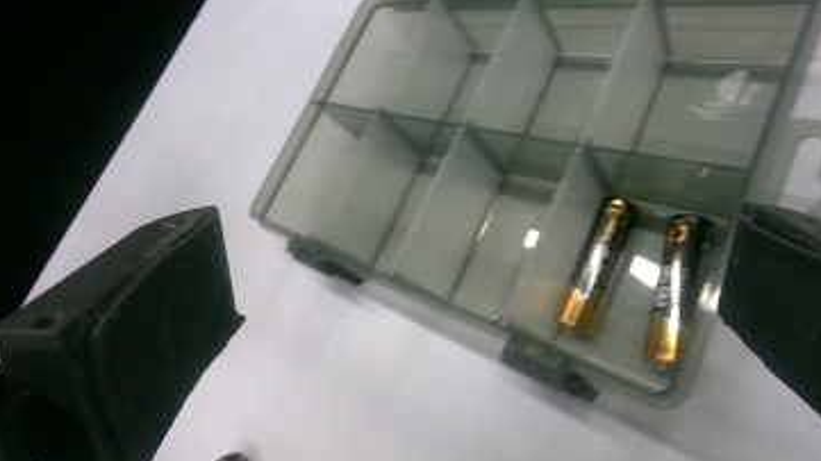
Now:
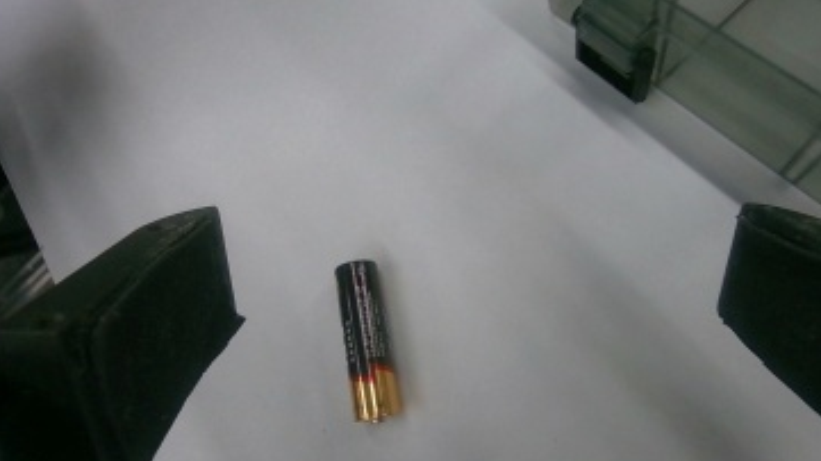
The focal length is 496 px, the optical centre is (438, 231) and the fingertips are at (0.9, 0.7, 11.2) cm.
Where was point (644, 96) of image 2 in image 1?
[364, 279]
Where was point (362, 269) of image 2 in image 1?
out of view
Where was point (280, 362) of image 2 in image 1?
out of view
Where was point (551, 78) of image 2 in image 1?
[319, 284]
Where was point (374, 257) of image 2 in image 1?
[242, 448]
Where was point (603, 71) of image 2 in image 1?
[336, 271]
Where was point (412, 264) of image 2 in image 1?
[267, 444]
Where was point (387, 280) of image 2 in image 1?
out of view
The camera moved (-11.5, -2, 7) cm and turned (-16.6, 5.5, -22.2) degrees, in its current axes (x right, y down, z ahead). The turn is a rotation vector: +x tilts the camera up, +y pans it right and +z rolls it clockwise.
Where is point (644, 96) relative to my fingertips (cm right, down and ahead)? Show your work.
Same point in image 1: (364, 279)
Lens distortion: small
Corrected for the turn = (364, 279) rotated by (16.6, -5.5, 22.2) degrees = (328, 94)
Shift in x = 328 − 644 = -316 px
Pixels from centre = 328 − 438 = -110 px
Depth = (focal length × move right − pixels from centre × move ahead) ÷ shift = (496 × (-11.5) − (-110) × 7) ÷ (-316) = (-5704 − (-770)) ÷ (-316) = -4934 ÷ (-316) = 15.6 cm
Right of the camera = (x − centre x) × depth ÷ focal length = (644 − 438) × 15.6 ÷ 496 = 6.5 cm
Down from the camera = (y − centre y) × depth ÷ focal length = (96 − 231) × 15.6 ÷ 496 = -4.2 cm
From the fingertips = (right, down, depth) − fingertips = (6.5, -4.2, 15.6) − (0.9, 0.7, 11.2) = (5.6, -4.9, 4.4) cm
Between the fingers? no
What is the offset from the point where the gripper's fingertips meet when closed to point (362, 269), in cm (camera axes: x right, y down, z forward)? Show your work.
Same point in image 1: out of view, so can't triangulate
Estimated depth ≈ 15.9 cm
Right of the camera = (x − centre x) × depth ÷ focal length = (362 − 438) × 15.9 ÷ 496 = -2.4 cm
Down from the camera = (y − centre y) × depth ÷ focal length = (269 − 231) × 15.9 ÷ 496 = 1.2 cm
From the fingertips = (right, down, depth) − fingertips = (-2.4, 1.2, 15.9) − (0.9, 0.7, 11.2) = (-3.3, 0.5, 4.7) cm
Between the fingers? no
